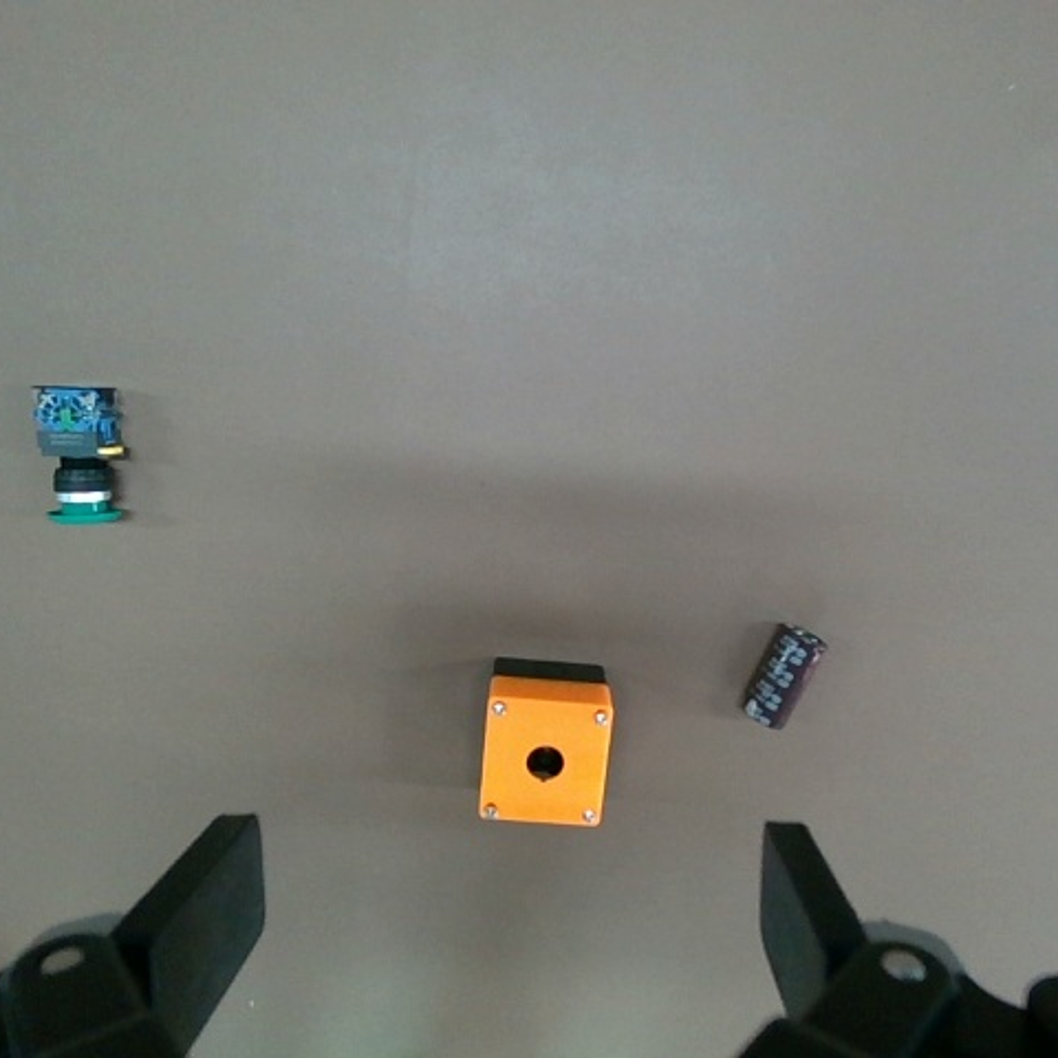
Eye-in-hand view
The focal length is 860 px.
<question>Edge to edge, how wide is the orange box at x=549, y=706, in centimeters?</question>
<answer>7.1 centimeters wide.</answer>
